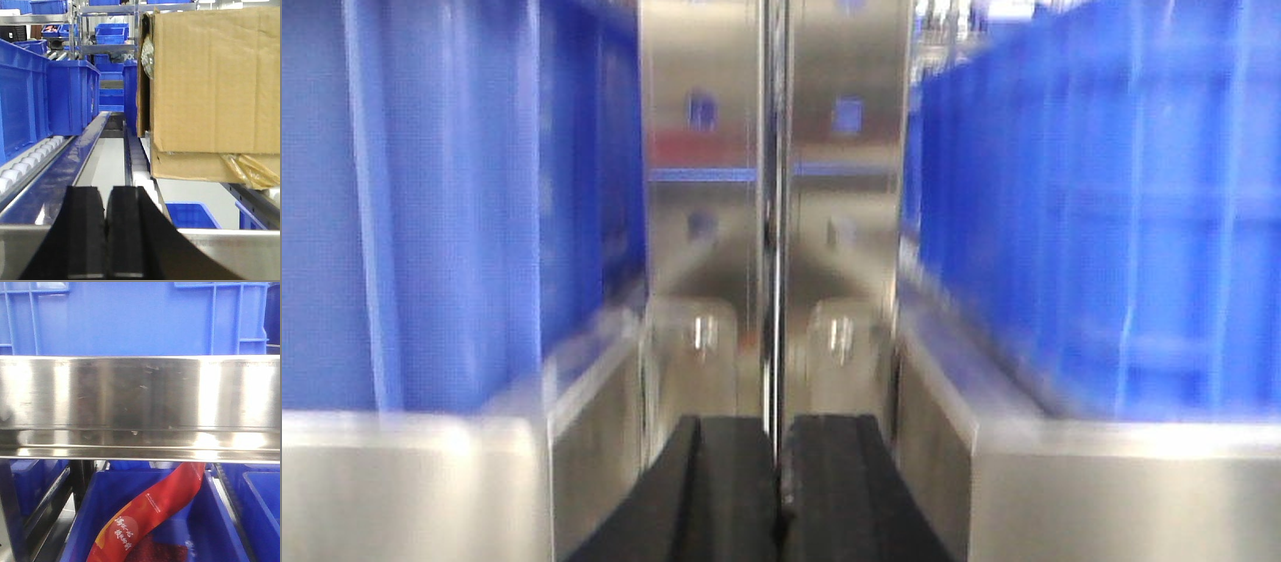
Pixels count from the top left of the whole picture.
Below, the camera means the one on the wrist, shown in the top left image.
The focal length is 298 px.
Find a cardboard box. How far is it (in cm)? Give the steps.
Pixel: (219, 88)
Edge pixels: (223, 10), (223, 181)
Span in pixels = 181 − 10 = 171 px
Real span ≈ 19.1 cm
Distance from the camera = focal length × real span / span in pixels = 298 × 19.1 / 171 = 33.3 cm
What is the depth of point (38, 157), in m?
0.467
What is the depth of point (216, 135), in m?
0.341
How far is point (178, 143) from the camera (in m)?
0.347
